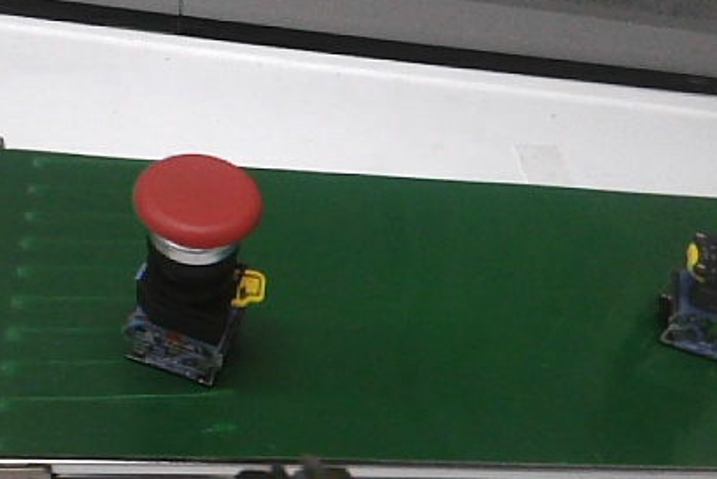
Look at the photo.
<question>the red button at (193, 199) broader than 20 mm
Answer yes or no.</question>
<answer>Yes.</answer>
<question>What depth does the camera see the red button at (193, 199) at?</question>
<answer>Roughly 258 mm.</answer>
